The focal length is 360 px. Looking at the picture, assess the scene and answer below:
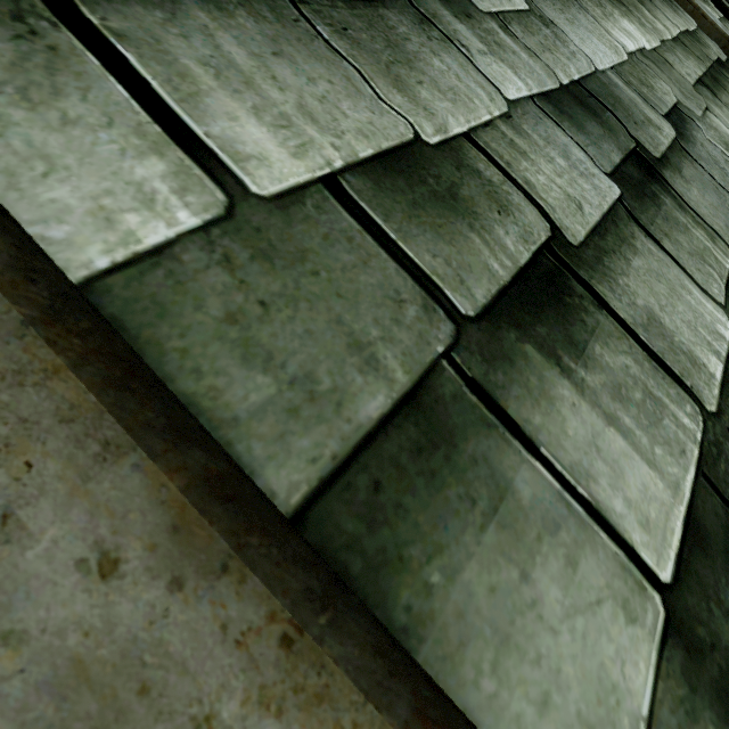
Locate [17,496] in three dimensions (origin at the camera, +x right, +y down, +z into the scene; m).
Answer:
(-0.36, 0.14, 0.38)

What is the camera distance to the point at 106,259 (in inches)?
25.1

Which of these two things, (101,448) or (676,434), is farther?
(676,434)

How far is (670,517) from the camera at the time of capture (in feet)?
3.20

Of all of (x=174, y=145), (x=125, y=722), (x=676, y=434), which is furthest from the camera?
(x=676, y=434)

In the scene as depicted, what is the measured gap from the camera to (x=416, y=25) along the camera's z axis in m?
1.52

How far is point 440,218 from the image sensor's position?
42.4 inches

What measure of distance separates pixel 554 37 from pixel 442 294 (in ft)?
7.94

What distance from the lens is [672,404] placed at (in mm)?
1177

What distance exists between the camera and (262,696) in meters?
0.40

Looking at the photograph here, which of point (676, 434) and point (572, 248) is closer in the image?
point (676, 434)

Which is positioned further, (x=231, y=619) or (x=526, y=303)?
(x=526, y=303)

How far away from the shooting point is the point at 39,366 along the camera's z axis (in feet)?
1.42

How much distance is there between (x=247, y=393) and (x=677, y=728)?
3.61ft

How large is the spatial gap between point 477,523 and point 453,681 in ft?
0.85

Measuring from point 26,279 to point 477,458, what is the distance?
32.3 inches

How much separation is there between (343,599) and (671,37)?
625cm

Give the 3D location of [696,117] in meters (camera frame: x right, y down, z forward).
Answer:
(2.66, -1.98, 2.92)

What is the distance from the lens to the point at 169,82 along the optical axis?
0.86m

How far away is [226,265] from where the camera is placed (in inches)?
29.1

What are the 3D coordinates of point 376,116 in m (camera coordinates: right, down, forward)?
(0.04, -0.78, 1.15)

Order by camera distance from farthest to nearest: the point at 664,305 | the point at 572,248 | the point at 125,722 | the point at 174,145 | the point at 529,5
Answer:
the point at 529,5
the point at 664,305
the point at 572,248
the point at 174,145
the point at 125,722

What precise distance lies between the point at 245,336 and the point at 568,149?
69.2 inches
